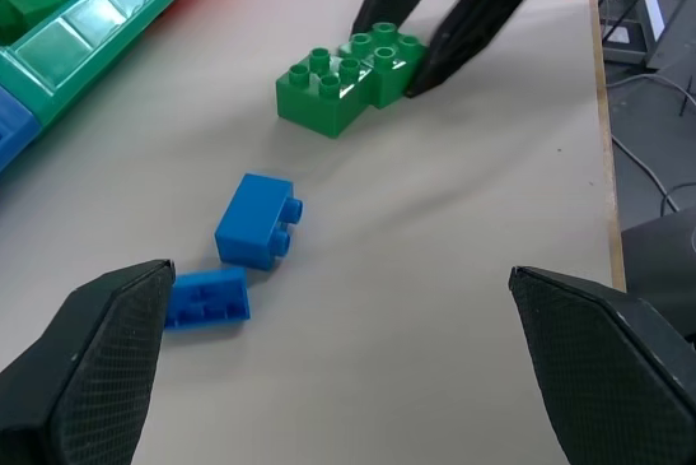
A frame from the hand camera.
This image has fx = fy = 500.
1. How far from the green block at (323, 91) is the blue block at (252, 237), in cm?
7.9 cm
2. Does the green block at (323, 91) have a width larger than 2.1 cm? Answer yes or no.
yes
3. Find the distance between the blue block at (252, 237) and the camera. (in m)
0.166 m
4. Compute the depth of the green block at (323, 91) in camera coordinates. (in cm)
20.9 cm
